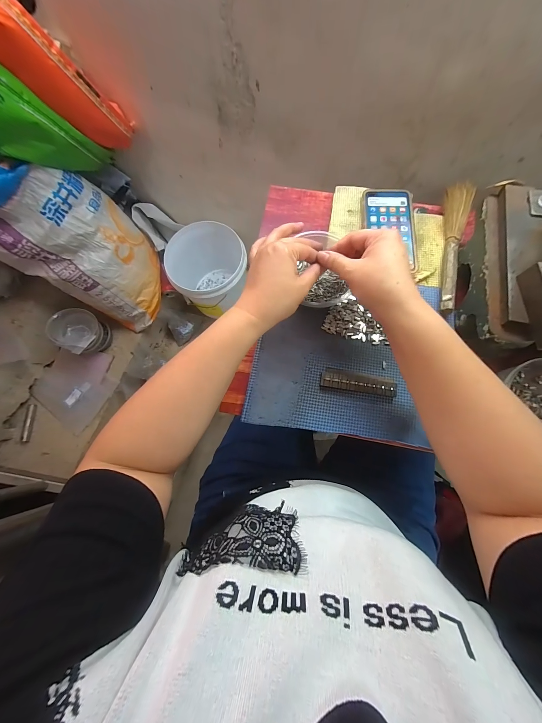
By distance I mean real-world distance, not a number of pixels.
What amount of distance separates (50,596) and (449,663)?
0.784ft

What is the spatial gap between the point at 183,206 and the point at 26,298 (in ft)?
1.882

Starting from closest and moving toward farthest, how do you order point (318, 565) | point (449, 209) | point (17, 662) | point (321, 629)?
point (17, 662) → point (321, 629) → point (318, 565) → point (449, 209)

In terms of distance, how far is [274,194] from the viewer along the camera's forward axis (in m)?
0.454

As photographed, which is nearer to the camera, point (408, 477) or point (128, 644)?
point (128, 644)

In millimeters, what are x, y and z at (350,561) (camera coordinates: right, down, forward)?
(64, 161, 211)

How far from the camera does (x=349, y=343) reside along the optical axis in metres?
0.375

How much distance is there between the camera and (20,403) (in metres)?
0.873

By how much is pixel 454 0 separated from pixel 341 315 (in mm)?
433

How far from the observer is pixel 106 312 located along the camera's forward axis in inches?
33.18

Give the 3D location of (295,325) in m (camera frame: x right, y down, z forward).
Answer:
(0.035, -0.051, 0.377)

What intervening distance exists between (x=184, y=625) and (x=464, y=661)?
0.164 meters

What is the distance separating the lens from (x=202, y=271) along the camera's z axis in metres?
1.094

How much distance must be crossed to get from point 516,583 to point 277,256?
0.329 meters

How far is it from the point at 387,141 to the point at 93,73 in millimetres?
662

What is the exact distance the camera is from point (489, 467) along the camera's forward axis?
226mm

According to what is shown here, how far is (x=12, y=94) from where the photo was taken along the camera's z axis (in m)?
0.447

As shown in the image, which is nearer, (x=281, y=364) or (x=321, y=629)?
(x=321, y=629)

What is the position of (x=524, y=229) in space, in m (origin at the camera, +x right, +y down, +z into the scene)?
(0.314, -0.164, 0.325)

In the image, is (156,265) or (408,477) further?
(156,265)

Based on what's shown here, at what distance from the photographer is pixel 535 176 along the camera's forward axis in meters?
0.464

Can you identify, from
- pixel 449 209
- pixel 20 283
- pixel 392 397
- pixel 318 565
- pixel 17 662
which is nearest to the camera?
pixel 17 662

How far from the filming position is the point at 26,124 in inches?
19.12
